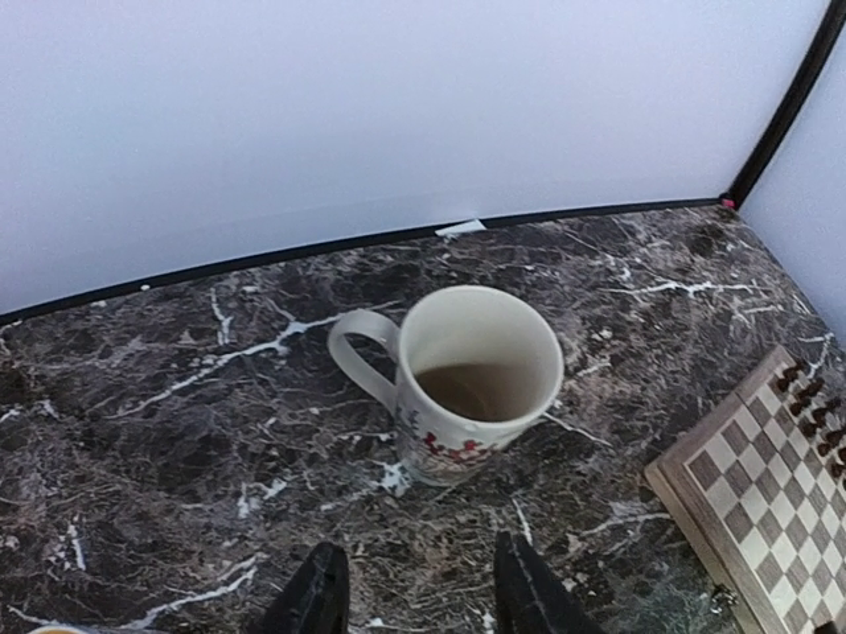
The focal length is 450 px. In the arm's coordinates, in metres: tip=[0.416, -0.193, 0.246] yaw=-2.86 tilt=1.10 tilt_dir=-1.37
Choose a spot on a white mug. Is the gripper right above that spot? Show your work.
White mug: pixel (495, 353)
Where the gripper would land: (372, 603)
Gap right in the image ≈ 0.071 m
Gap up in the image ≈ 0.149 m
Image right, in the arm's axes = (cos(yaw), sin(yaw)) = (cos(-2.86), sin(-2.86)) = (-0.961, -0.278)
Image up, in the arm's axes = (-sin(yaw), cos(yaw)) = (0.278, -0.961)
Move = gap right × image right + gap up × image up = 0.071 × (-0.961, -0.278) + 0.149 × (0.278, -0.961) = (-0.027, -0.163) m
Goal = tip + move = (0.416, -0.193) + (-0.027, -0.163) = (0.389, -0.356) m
Length of the move = √((-0.027)² + (-0.163)²) = 0.165 m
Lined up (within 0.02 m)? 0.165 ≥ 0.02, so no
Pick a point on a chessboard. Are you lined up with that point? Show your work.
Chessboard: pixel (750, 482)
Where the gripper would land: (372, 603)
Gap right in the image ≈ 0.343 m
Gap up in the image ≈ 0.063 m
Image right, in the arm's axes = (cos(yaw), sin(yaw)) = (cos(-2.86), sin(-2.86)) = (-0.961, -0.278)
Image up, in the arm's axes = (-sin(yaw), cos(yaw)) = (0.278, -0.961)
Move = gap right × image right + gap up × image up = 0.343 × (-0.961, -0.278) + 0.063 × (0.278, -0.961) = (-0.312, -0.156) m
Goal = tip + move = (0.416, -0.193) + (-0.312, -0.156) = (0.104, -0.349) m
Length of the move = √((-0.312)² + (-0.156)²) = 0.349 m
Lined up (within 0.02 m)? 0.349 ≥ 0.02, so no
